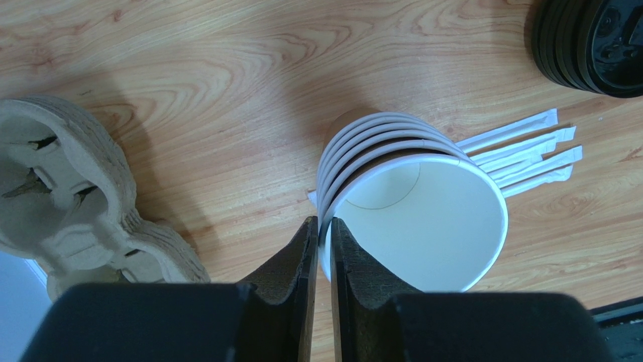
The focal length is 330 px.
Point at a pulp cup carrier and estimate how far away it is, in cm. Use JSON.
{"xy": [68, 203], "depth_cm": 26.5}
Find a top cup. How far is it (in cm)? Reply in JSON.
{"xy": [423, 227], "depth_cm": 19.4}
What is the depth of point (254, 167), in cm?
29.6
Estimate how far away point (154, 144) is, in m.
0.28
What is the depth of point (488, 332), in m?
0.03
